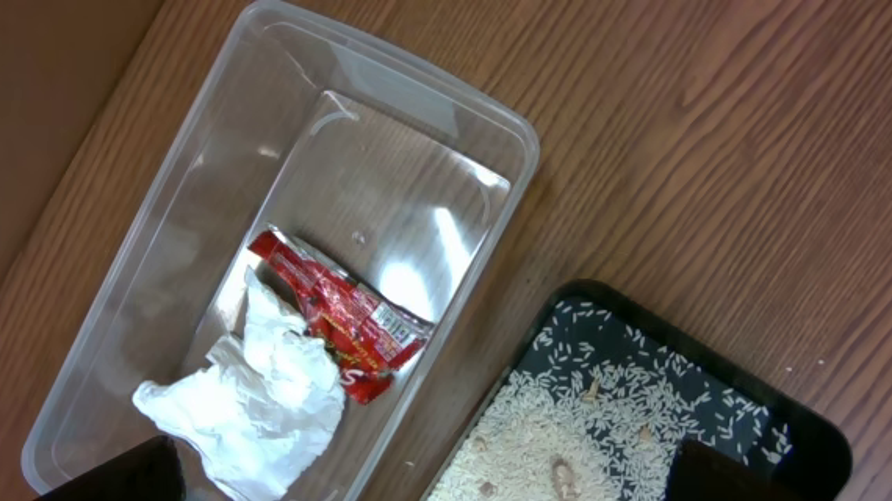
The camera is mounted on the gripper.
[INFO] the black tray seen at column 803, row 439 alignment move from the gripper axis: Right: 9.1 inches, down: 5.7 inches
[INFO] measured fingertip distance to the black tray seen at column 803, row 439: 12.7 inches
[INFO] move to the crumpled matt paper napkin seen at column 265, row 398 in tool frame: Left: 4.3 inches, down: 5.8 inches, forward: 8.2 inches
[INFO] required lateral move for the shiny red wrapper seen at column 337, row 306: Left
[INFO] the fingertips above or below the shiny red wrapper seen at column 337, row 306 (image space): Below
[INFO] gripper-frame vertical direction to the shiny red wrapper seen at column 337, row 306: Down
